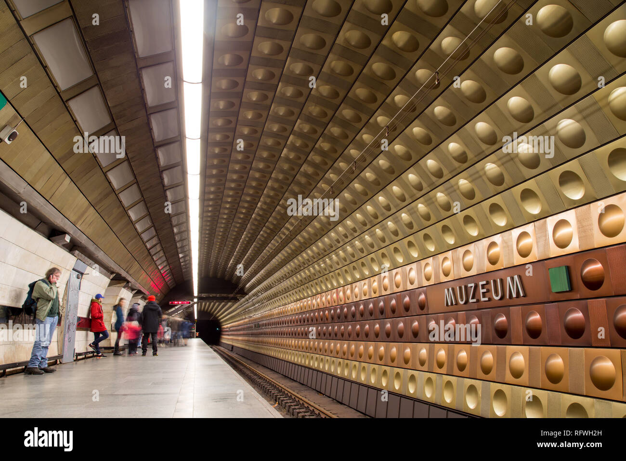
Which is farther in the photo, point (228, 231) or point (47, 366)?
point (228, 231)

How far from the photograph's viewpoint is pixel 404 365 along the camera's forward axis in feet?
27.9

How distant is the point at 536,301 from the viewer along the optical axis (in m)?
5.34

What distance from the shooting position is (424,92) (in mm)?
6375

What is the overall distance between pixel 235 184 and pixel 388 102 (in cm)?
804

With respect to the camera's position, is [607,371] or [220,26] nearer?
[607,371]

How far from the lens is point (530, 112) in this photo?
510 cm

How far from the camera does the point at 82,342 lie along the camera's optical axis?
46.9ft

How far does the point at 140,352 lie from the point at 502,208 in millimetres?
17726

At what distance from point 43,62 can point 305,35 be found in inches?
148

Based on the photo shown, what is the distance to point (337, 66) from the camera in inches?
274

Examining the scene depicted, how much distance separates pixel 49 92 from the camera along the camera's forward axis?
629 centimetres

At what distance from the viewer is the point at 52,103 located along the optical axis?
654 cm

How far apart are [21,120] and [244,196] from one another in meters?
9.14

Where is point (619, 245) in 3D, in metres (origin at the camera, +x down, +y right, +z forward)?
(0.15, 3.19, 4.31)

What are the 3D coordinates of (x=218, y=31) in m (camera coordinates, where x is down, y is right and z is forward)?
(-3.17, -1.51, 6.60)

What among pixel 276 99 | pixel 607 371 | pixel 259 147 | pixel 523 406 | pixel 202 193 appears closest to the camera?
pixel 607 371

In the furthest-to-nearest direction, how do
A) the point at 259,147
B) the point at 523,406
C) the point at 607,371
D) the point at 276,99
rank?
the point at 259,147
the point at 276,99
the point at 523,406
the point at 607,371

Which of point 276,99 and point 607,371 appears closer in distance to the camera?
point 607,371

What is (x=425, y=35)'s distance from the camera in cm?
565

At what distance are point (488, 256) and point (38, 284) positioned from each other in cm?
798

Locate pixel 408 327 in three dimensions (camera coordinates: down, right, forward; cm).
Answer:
(199, 197, 855)

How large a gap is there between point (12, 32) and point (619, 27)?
6.65 meters
